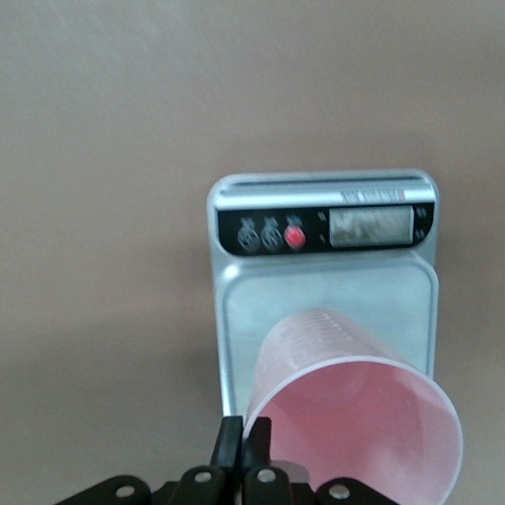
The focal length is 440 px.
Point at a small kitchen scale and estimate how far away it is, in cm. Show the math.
Location: (339, 241)
Opposite edges: (215, 296), (437, 279)
Size in the image = sqrt((437 - 215)^2 + (296 - 279)^2) = 223 px
True size: about 14.5 cm
Depth = focal length * true size / size in the image = 440 * 14.5 / 223 = 28.6 cm
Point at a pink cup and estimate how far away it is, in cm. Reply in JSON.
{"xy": [356, 414], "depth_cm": 22.3}
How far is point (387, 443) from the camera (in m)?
0.195
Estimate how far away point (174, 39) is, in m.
0.257
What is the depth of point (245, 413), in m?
0.308
